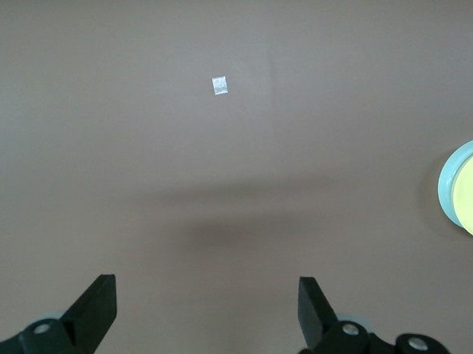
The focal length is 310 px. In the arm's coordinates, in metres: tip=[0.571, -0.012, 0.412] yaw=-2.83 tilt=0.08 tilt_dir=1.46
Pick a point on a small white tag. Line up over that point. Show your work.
Small white tag: pixel (218, 82)
Spot straight below the gripper: (229, 162)
Gap right in the image ≈ -0.017 m
Gap up in the image ≈ 0.146 m
Image right, in the arm's axes = (cos(yaw), sin(yaw)) = (cos(-2.83), sin(-2.83)) = (-0.952, -0.307)
Image up, in the arm's axes = (-sin(yaw), cos(yaw)) = (0.307, -0.952)
Move = gap right * image right + gap up * image up = -0.017 * (-0.952, -0.307) + 0.146 * (0.307, -0.952) = (0.061, -0.134) m
Target = tip + move = (0.571, -0.012) + (0.061, -0.134) = (0.632, -0.146) m
Length of the move = sqrt(0.061^2 + (-0.134)^2) = 0.147 m
Lined up before the move (within 0.02 m)? 0.147 >= 0.02, so no
